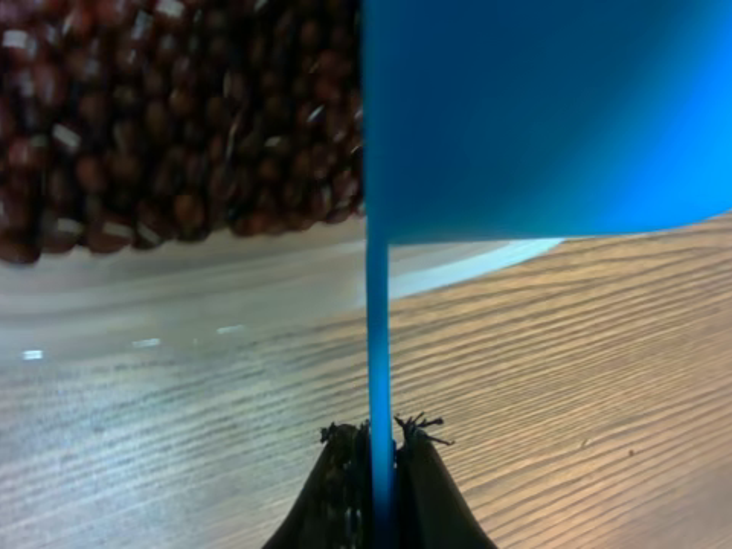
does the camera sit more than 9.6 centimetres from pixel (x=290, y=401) yep
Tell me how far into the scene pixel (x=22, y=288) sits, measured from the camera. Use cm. 14.3 centimetres
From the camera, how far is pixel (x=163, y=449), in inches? 6.9 inches
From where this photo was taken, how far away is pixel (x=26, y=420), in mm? 156 millimetres
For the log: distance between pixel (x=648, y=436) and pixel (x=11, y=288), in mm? 315 millimetres
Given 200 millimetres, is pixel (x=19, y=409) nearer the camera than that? yep
